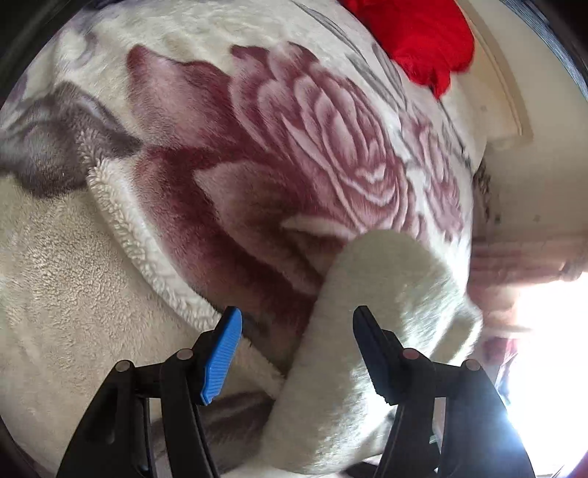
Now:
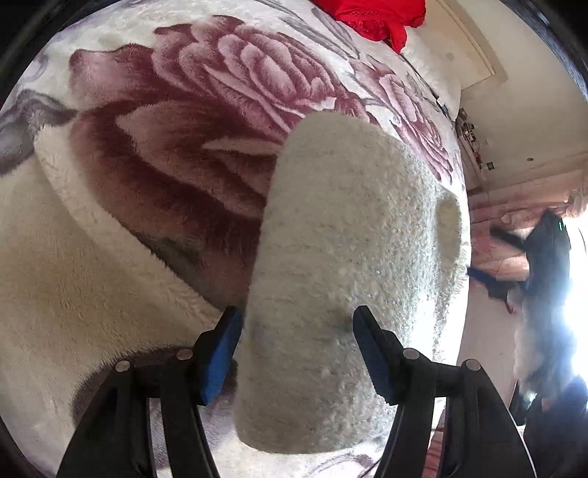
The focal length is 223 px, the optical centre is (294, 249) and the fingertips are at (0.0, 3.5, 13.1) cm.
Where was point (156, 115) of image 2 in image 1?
[238, 180]
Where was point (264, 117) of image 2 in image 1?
[331, 191]
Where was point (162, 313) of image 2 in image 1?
[234, 372]
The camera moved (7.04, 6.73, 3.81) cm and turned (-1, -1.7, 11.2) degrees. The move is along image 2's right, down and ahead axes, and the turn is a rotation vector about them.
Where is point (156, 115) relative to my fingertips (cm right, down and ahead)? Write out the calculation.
Match in image 1: (238, 180)
Lens distortion: too large to triangulate
Depth by eye ≈ 14.6 cm
Right of the camera ≈ -12.6 cm
Down from the camera ≈ -12.1 cm
From the fingertips = (right, down, depth) - fingertips = (-12.6, -12.1, 14.6) - (0.0, 3.5, 13.1) = (-12.6, -15.6, 1.5) cm
Between the fingers? no
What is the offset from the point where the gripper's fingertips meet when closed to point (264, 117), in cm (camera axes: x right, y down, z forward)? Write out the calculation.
Match in image 1: (331, 191)
Lens distortion: too large to triangulate
Depth by eye ≈ 21.6 cm
Right of the camera ≈ -3.3 cm
Down from the camera ≈ -14.7 cm
From the fingertips = (right, down, depth) - fingertips = (-3.3, -14.7, 21.6) - (0.0, 3.5, 13.1) = (-3.3, -18.2, 8.5) cm
Between the fingers? no
